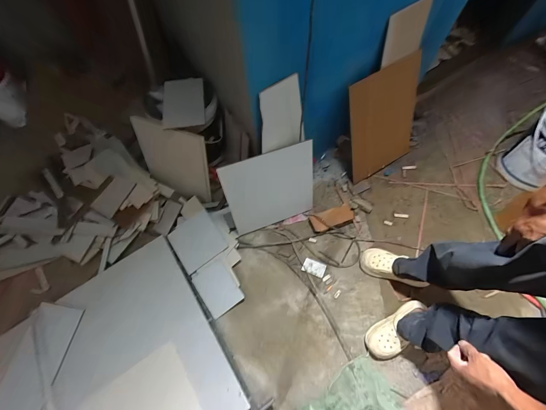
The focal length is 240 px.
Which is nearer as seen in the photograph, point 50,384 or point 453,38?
point 50,384

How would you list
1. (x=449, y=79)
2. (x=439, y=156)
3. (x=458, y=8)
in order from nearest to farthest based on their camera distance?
(x=458, y=8) < (x=439, y=156) < (x=449, y=79)

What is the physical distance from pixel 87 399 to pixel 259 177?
3.469 feet

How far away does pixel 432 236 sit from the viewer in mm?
1083

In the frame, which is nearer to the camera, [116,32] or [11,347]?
[11,347]

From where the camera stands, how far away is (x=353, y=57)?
0.750 m

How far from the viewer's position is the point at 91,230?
105.6 cm

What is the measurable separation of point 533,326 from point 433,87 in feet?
4.122

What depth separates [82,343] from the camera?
3.055ft

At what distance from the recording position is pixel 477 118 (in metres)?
1.268

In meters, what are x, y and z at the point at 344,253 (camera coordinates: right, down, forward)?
(0.327, 0.223, 1.085)

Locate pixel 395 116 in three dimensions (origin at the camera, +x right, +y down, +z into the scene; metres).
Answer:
(0.509, -0.367, 0.982)

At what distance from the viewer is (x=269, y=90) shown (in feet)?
2.529

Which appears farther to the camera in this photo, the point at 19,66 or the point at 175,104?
the point at 19,66

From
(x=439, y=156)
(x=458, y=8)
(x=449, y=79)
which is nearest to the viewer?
(x=458, y=8)

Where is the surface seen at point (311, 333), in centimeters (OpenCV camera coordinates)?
(15.1, 51.2, 94.0)

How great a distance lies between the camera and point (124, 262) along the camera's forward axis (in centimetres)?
105.6

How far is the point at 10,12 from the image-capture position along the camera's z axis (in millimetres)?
1195

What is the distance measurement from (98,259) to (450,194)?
167.0 cm

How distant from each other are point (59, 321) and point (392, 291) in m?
1.376

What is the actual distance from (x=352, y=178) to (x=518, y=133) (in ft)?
2.826

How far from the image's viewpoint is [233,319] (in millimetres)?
953

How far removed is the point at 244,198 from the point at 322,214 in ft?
1.275
